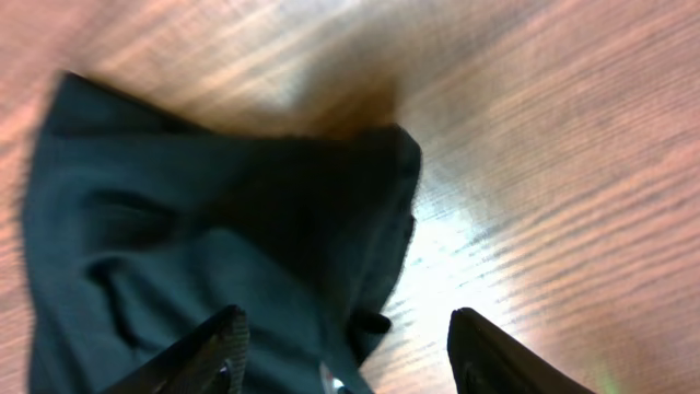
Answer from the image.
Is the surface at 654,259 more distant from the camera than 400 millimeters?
No.
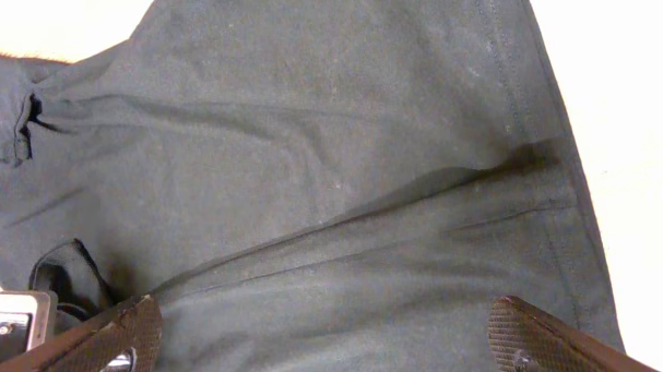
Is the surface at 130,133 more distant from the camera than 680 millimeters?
No.
